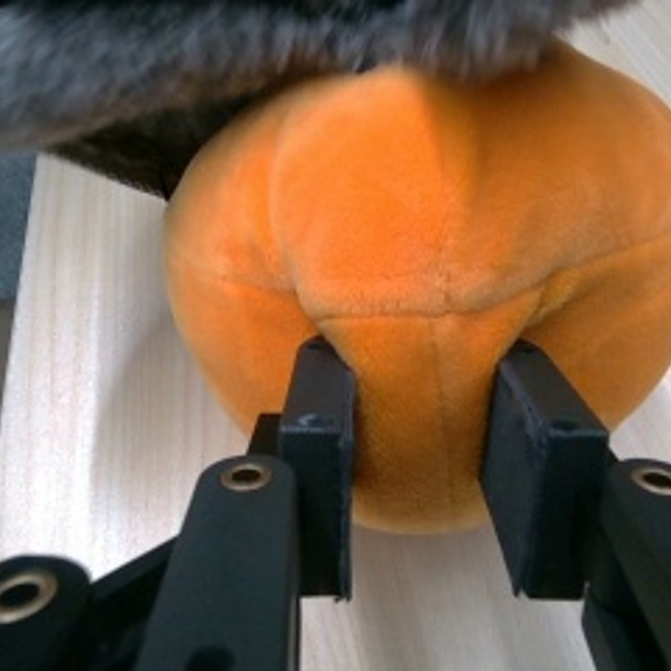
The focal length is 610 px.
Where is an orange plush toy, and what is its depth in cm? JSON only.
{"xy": [426, 216], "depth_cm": 7.9}
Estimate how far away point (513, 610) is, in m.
0.154
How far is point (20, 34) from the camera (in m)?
0.104
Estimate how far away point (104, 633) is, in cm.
6.0
